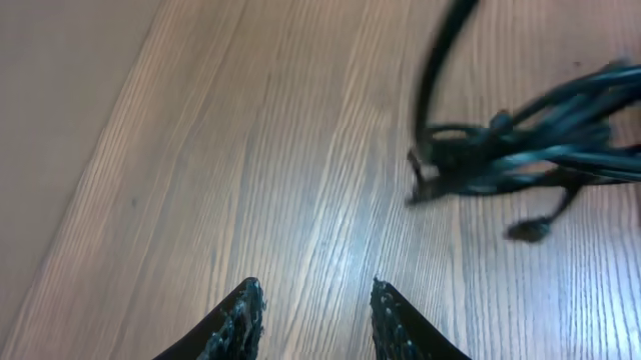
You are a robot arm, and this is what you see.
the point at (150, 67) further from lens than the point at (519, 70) yes
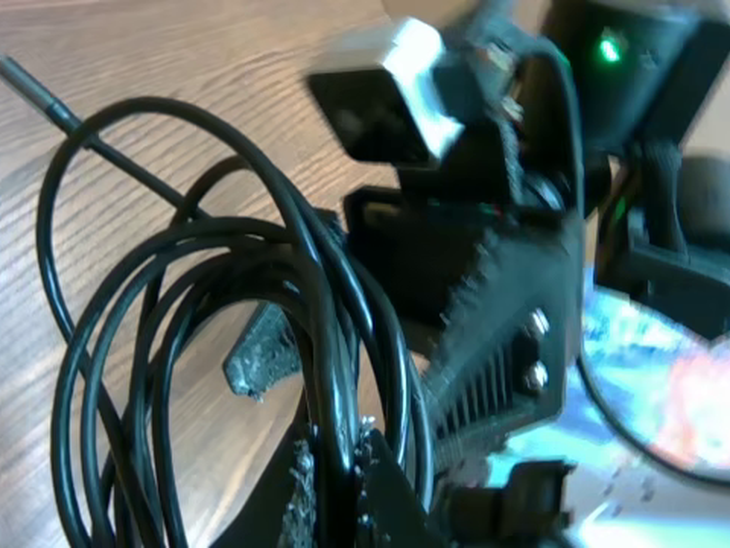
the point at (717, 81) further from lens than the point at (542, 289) yes
